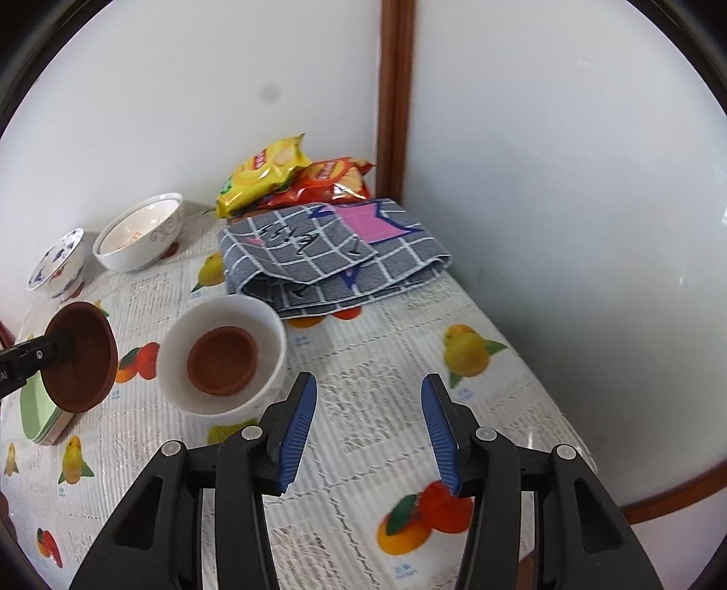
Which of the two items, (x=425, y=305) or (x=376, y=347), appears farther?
(x=425, y=305)

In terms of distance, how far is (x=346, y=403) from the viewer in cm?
24.1

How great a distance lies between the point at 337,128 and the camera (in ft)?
1.670

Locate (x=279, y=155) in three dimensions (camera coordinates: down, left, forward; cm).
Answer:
(-24.6, 14.3, 38.3)

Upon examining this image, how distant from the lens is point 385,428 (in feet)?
0.744

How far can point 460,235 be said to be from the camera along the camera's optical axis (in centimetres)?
49.2

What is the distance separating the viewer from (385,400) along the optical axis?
0.803 feet

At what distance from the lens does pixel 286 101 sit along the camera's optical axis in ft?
1.386

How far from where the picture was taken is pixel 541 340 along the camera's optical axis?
14.77 inches

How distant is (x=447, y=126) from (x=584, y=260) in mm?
325

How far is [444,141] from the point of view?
433 millimetres

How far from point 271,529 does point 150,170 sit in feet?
2.018

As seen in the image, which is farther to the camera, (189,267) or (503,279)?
(503,279)

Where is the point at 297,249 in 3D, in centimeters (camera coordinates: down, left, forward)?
(-7.6, 9.0, 34.0)

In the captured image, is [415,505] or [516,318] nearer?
[415,505]

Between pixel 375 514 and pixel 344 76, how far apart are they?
27.05 inches

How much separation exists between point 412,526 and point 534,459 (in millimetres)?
164

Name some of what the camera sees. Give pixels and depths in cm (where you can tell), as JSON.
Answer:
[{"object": "white bowl", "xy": [268, 327], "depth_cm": 23.4}, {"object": "held brown bowl", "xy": [84, 356]}]
